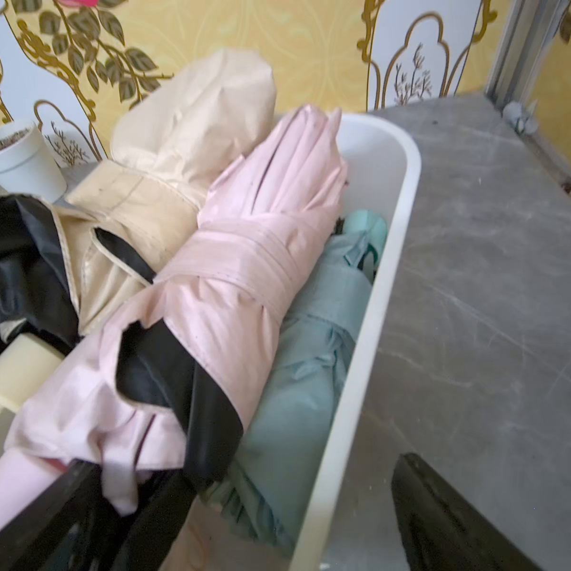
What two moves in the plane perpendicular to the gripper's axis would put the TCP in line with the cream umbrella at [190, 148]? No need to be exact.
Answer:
1 inch to the left and 3 inches up.
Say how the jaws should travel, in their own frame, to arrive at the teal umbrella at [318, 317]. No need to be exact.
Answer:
Move 1 inch to the right, 0 inches up and 2 inches forward.
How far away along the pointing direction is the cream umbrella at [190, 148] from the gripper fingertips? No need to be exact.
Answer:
4 inches along the approach axis.
